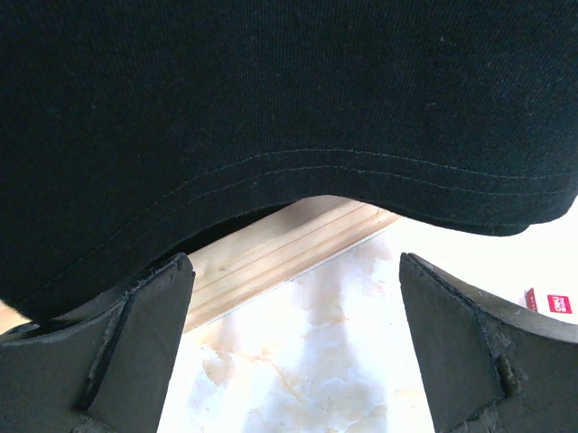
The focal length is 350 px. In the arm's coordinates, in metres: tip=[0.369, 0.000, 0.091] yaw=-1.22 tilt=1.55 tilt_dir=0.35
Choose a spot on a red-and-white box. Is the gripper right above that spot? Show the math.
Red-and-white box: at (556, 306)
Going straight down, the gripper lands at: (313, 331)
Gap right in the picture ≈ 0.133 m
Gap up in the picture ≈ 0.003 m
Picture right, in the arm's axes = (cos(yaw), sin(yaw)) = (cos(-1.22), sin(-1.22)) = (0.344, -0.939)
Picture up, in the arm's axes = (-sin(yaw), cos(yaw)) = (0.939, 0.344)
Move = gap right · picture right + gap up · picture up = 0.133 · (0.344, -0.939) + 0.003 · (0.939, 0.344) = (0.049, -0.124) m
Target = tip + move = (0.369, 0.000) + (0.049, -0.124) = (0.418, -0.124) m
Length of the move = √(0.049² + (-0.124)²) = 0.133 m
Lined up (within 0.02 m)? 0.133 ≥ 0.02, so no
